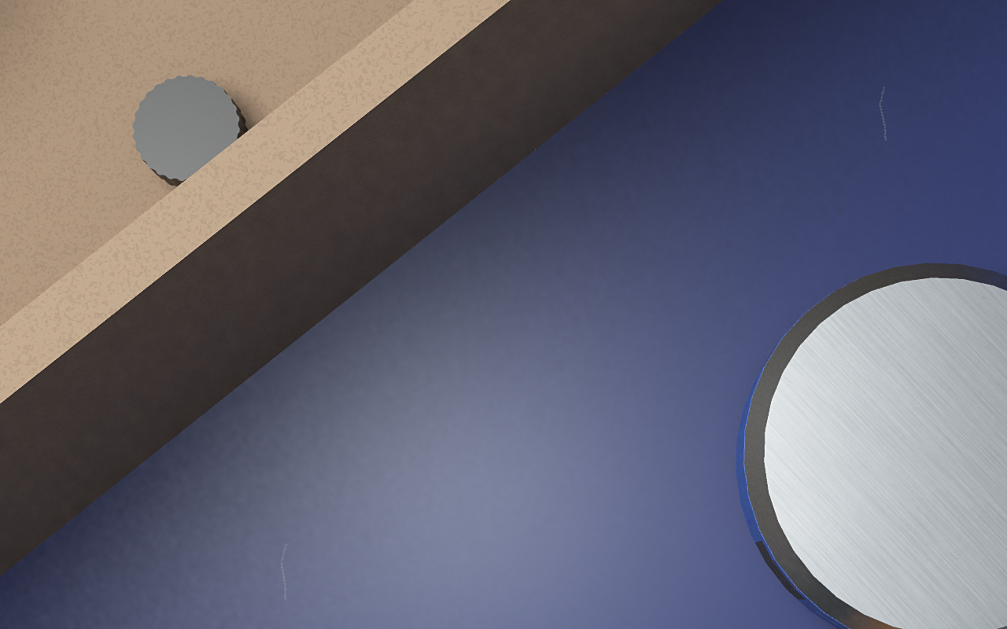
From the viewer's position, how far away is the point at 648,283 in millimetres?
461

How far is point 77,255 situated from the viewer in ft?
1.529

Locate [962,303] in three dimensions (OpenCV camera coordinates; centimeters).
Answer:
(10.0, -0.2, 42.2)

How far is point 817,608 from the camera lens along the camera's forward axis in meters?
0.423

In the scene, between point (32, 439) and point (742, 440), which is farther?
point (742, 440)

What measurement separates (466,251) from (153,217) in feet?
0.426

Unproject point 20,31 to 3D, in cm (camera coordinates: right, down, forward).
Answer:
(-11.8, -6.9, 47.5)

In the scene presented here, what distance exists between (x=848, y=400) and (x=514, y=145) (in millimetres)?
97

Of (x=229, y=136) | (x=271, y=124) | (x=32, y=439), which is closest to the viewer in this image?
(x=271, y=124)

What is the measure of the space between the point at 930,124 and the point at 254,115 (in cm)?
16.2

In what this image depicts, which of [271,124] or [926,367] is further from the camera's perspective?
[926,367]

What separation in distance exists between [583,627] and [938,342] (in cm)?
10.5

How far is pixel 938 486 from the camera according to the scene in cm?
41.6

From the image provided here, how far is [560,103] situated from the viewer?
444 mm

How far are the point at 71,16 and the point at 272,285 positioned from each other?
113 mm

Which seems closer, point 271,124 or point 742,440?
point 271,124

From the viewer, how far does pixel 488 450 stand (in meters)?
0.457

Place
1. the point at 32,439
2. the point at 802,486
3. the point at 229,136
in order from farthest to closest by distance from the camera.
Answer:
1. the point at 229,136
2. the point at 802,486
3. the point at 32,439

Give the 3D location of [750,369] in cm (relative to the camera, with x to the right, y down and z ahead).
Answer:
(5.8, 1.3, 45.7)

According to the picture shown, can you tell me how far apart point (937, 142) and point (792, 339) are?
7.2 cm

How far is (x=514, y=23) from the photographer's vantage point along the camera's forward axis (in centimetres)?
36.3

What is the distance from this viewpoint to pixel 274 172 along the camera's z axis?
346 mm

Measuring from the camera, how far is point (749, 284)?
0.460m
